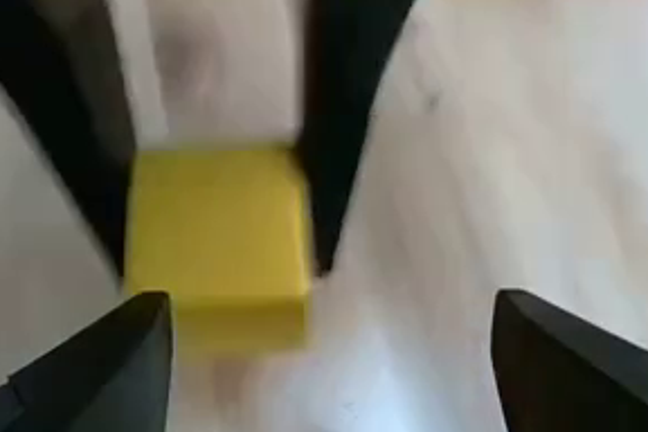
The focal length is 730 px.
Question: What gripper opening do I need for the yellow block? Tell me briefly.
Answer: Around 2.9cm, I'd say.

